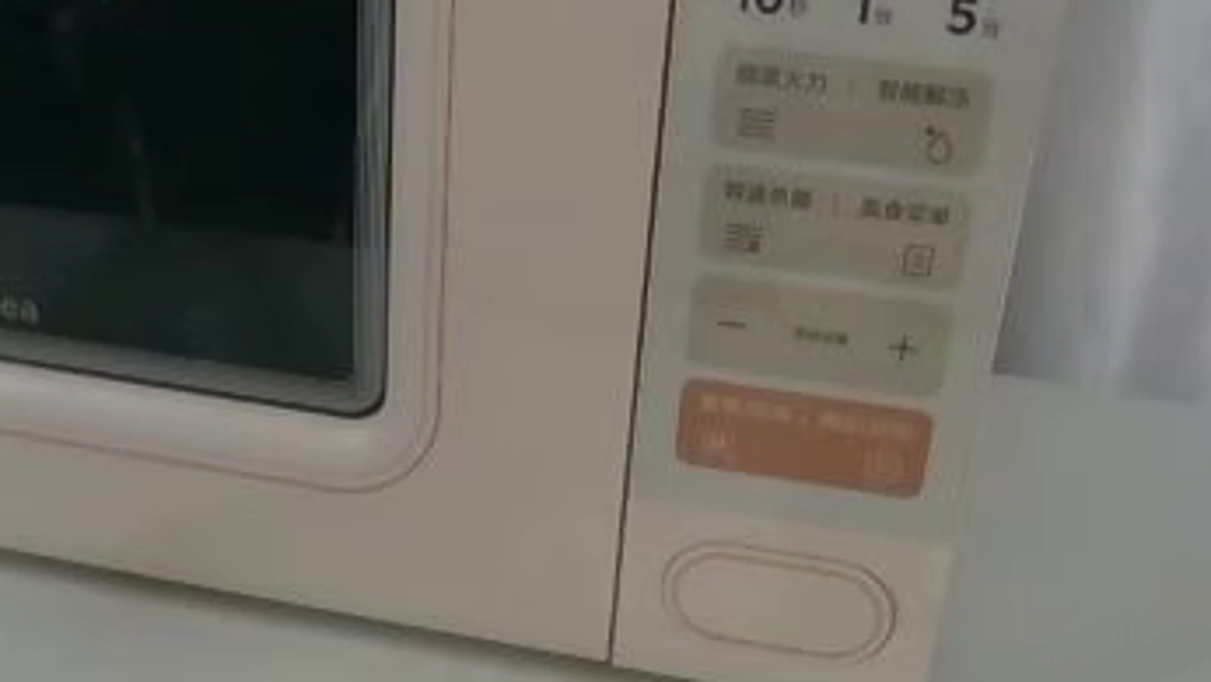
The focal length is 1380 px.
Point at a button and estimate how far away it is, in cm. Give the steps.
Position in the image: (799, 603)
Opposite edges: (665, 582), (893, 620)
Size in pixels = √((893 − 665)² + (620 − 582)²) = 231 px
True size ≈ 5.7 cm
Depth = focal length × true size ÷ size in pixels = 1380 × 5.7 ÷ 231 = 34.1 cm
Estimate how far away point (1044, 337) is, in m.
0.66
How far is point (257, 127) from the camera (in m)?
0.33
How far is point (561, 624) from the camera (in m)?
0.36
